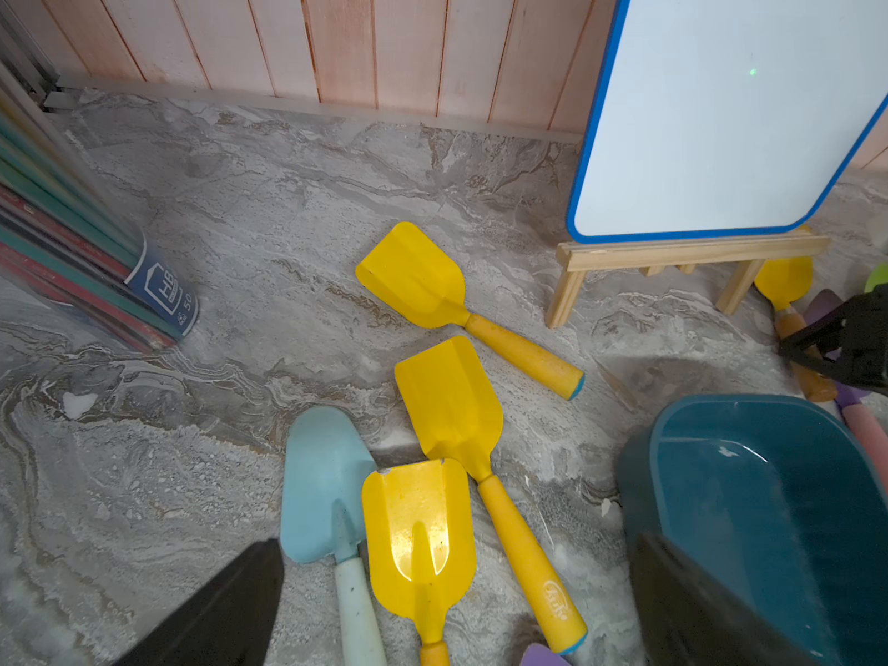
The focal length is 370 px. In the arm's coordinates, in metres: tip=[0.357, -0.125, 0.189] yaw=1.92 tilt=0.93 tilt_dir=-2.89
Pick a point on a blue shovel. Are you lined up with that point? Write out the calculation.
Blue shovel: pixel (328, 456)
Spot straight below the gripper: (423, 542)
Error right in the picture ≈ -0.066 m
Error up in the picture ≈ 0.049 m
Picture right, in the arm's axes = (cos(yaw), sin(yaw)) = (cos(1.92), sin(1.92)) = (-0.342, 0.940)
Picture up, in the arm's axes = (-sin(yaw), cos(yaw)) = (-0.940, -0.342)
Move = error right * picture right + error up * picture up = -0.066 * (-0.342, 0.940) + 0.049 * (-0.940, -0.342) = (-0.023, -0.079) m
New position = tip + move = (0.357, -0.125) + (-0.023, -0.079) = (0.334, -0.204) m
Length of the move = sqrt((-0.023)^2 + (-0.079)^2) = 0.082 m
Lined up (within 0.02 m)? 0.082 >= 0.02, so no
